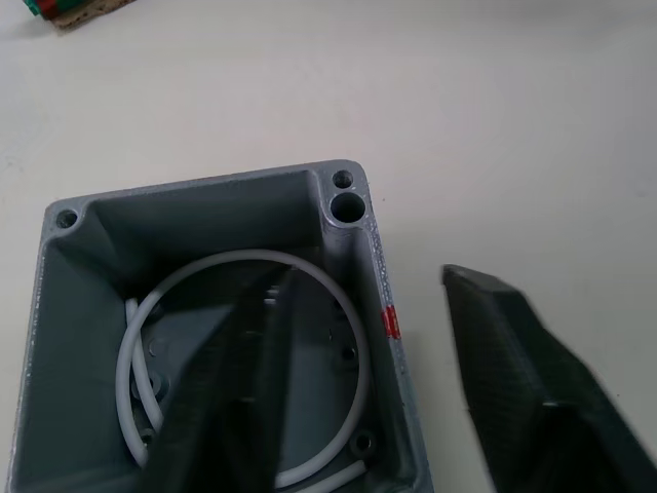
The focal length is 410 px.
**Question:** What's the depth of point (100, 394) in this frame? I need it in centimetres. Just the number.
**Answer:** 9.7

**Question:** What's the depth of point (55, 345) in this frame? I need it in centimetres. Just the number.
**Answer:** 8.7

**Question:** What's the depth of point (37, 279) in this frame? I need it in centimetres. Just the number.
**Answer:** 9.0

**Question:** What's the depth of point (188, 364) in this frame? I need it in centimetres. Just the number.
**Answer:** 6.5

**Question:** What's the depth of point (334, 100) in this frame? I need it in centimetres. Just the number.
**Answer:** 15.0

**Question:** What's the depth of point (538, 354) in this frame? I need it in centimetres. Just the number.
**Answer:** 6.2

